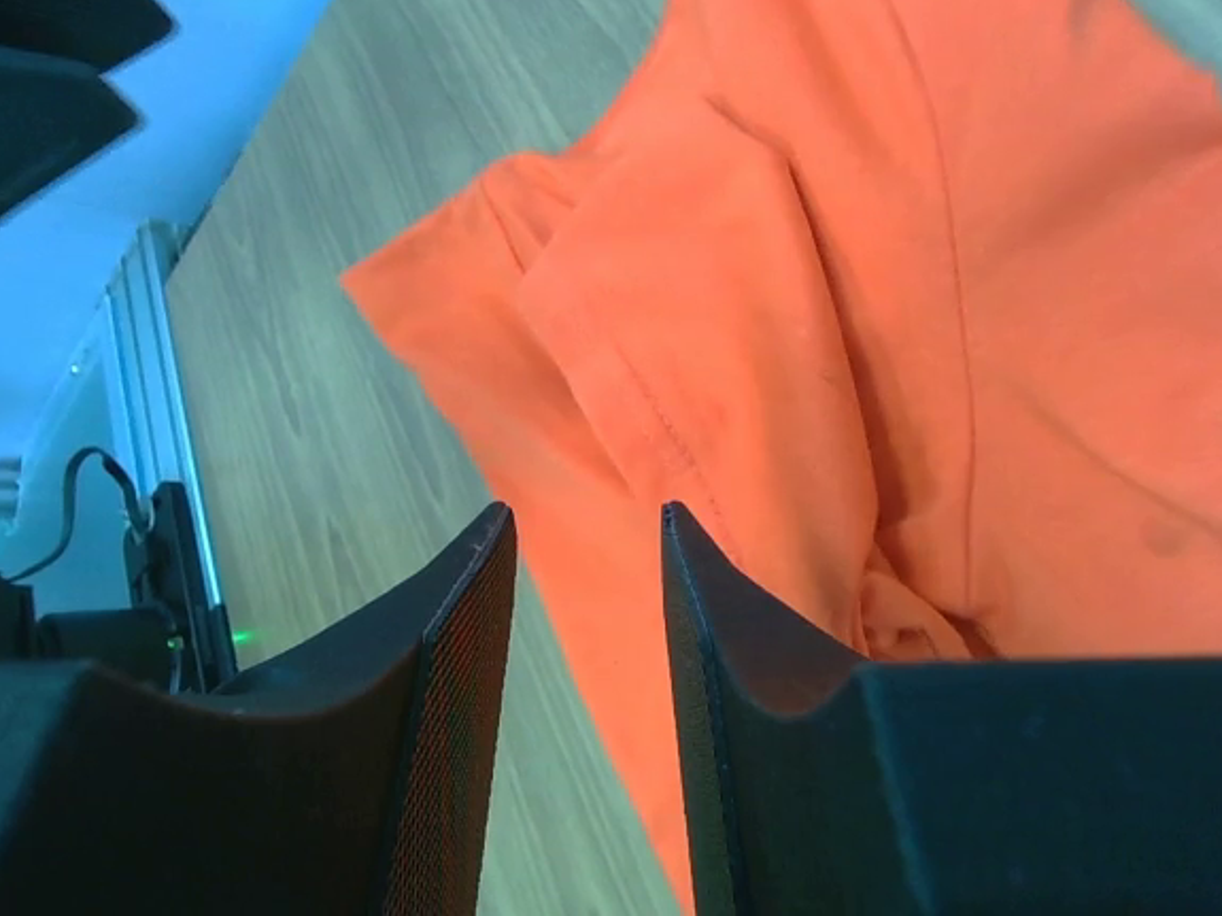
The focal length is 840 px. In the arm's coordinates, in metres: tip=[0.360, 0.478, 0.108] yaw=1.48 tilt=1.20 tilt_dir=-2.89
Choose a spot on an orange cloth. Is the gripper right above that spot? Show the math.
Orange cloth: pixel (906, 277)
Going straight down, the gripper lands at: (766, 533)
Error right in the picture ≈ 0.037 m
Error up in the picture ≈ 0.055 m
Picture right, in the arm's axes = (cos(yaw), sin(yaw)) = (cos(1.48), sin(1.48)) = (0.091, 0.996)
Picture up, in the arm's axes = (-sin(yaw), cos(yaw)) = (-0.996, 0.091)
Move = error right × picture right + error up × picture up = 0.037 × (0.091, 0.996) + 0.055 × (-0.996, 0.091) = (-0.051, 0.042) m
Target = tip + move = (0.360, 0.478) + (-0.051, 0.042) = (0.309, 0.520) m
Length of the move = √((-0.051)² + 0.042²) = 0.066 m
Lined up (within 0.02 m)? 0.066 ≥ 0.02, so no
